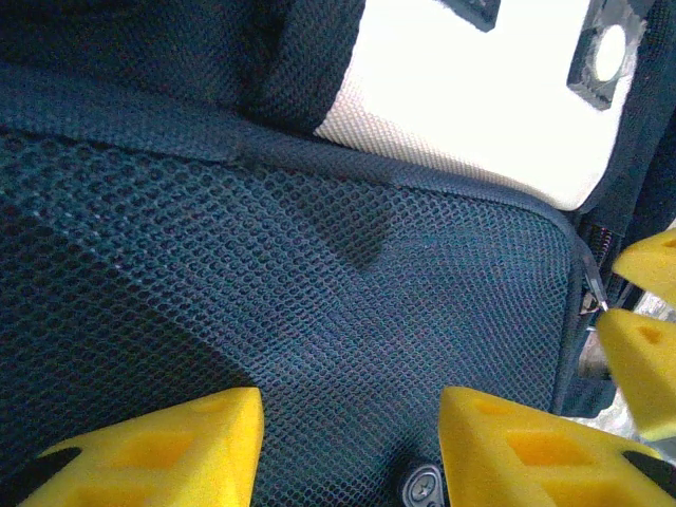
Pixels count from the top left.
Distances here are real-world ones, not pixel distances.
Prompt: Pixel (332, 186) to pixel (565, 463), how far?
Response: 6.4 centimeters

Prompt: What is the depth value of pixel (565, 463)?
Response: 6.7 centimeters

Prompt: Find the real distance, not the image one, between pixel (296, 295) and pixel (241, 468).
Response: 3.5 centimeters

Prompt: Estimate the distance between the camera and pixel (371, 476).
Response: 11.3 centimeters

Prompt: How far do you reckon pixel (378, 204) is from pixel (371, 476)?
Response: 7.5 centimeters

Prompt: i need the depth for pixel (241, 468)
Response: 7.9 centimeters

